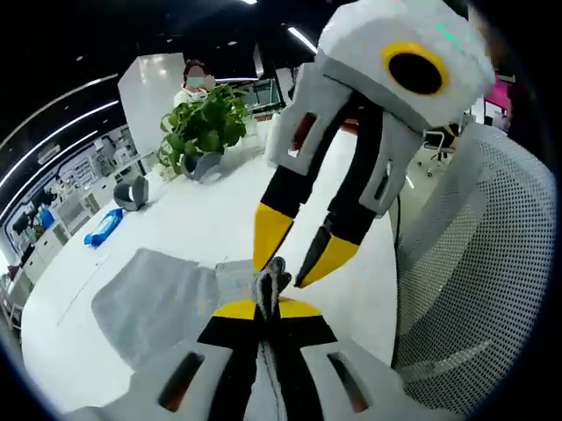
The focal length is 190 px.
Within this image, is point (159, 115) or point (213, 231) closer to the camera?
point (213, 231)

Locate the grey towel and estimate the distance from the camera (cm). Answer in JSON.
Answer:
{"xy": [154, 298], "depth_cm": 21.0}

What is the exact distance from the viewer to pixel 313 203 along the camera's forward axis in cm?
33.5

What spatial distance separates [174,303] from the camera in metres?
0.202

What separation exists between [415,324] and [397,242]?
0.130 meters

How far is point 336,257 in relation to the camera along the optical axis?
10.9 centimetres

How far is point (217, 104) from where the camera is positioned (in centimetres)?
52.5

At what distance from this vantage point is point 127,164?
2.160m

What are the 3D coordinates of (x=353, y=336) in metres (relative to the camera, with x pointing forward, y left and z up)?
(0.138, -0.076, -0.119)

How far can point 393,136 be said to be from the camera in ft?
0.287

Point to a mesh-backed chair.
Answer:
[465,263]

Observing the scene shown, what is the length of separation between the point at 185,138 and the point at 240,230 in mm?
429

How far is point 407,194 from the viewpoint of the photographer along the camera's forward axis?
1.584 m

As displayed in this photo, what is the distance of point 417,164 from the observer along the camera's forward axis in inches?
81.25

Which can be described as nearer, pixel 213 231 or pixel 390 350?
pixel 390 350

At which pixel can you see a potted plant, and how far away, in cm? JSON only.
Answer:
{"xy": [204, 123], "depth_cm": 51.2}

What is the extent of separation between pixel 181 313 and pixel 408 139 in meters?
0.283

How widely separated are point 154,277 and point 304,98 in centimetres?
31.5

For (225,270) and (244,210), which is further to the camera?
(244,210)

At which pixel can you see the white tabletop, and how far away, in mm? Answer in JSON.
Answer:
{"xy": [184, 215], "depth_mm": 396}

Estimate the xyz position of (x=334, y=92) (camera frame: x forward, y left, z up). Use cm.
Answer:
(8.2, -3.3, 6.6)
